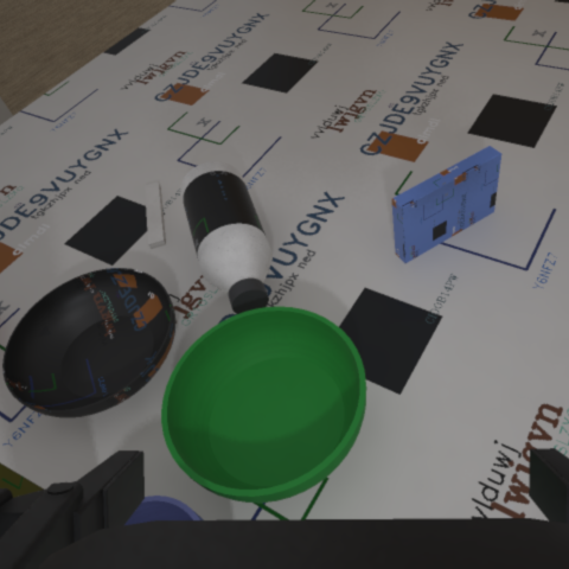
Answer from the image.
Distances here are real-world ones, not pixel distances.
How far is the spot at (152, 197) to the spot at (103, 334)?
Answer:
16.7 centimetres
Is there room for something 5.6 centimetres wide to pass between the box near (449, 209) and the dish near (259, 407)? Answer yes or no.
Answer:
yes
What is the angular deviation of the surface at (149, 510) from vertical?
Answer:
0 degrees
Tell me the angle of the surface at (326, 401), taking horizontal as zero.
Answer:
0 degrees
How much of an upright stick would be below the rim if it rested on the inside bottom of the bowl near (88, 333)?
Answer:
3.2 centimetres
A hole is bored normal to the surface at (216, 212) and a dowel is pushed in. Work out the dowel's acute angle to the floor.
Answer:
86 degrees
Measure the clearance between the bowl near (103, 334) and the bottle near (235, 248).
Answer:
3.1 centimetres
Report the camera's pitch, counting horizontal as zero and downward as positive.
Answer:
49 degrees
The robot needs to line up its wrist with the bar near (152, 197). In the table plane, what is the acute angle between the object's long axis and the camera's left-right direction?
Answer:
78 degrees
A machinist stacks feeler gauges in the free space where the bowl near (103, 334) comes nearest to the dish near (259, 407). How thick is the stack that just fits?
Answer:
2.7 centimetres
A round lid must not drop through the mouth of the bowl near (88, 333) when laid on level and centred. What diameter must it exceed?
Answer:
13.1 centimetres
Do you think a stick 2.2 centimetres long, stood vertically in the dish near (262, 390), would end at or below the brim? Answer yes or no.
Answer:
yes
